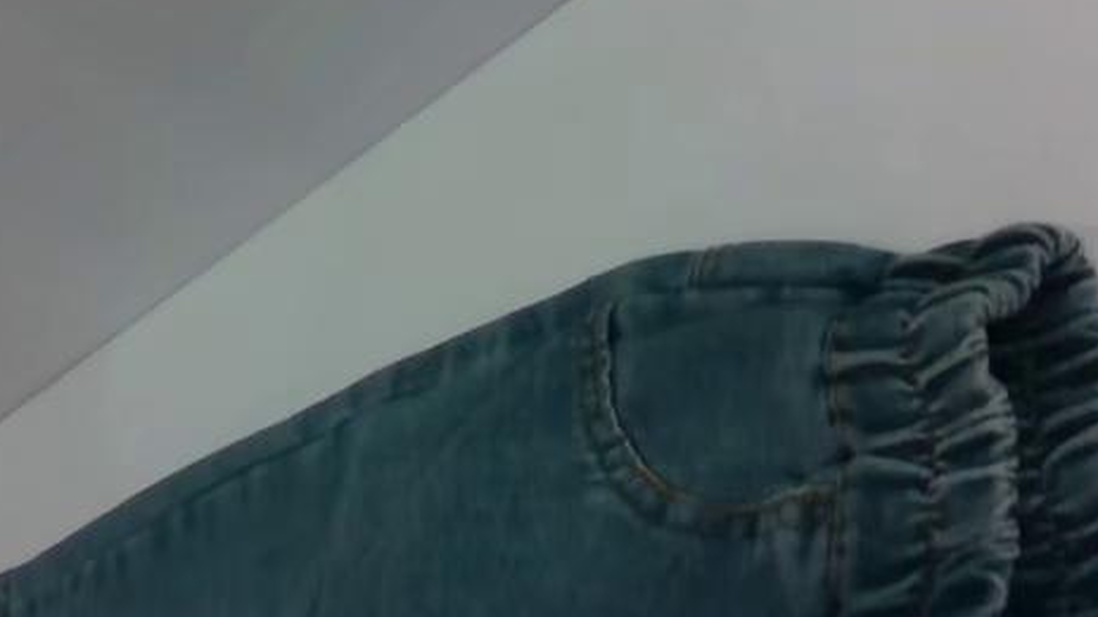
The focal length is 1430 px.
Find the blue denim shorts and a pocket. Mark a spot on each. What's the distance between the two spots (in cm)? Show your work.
Blue denim shorts: pixel (741, 523), depth: about 30.9 cm
Pocket: pixel (703, 390), depth: about 33.4 cm
Offset across the image: about 2.6 cm
Depth offset = 33.4 - 30.9 = 2.5 cm
Distance = sqrt(offset across the image^2 + depth offset^2) = sqrt(2.6^2 + 2.5^2) = 3.6 cm
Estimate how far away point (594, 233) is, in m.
0.41
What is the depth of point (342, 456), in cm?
44.6
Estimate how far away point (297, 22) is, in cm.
48.5
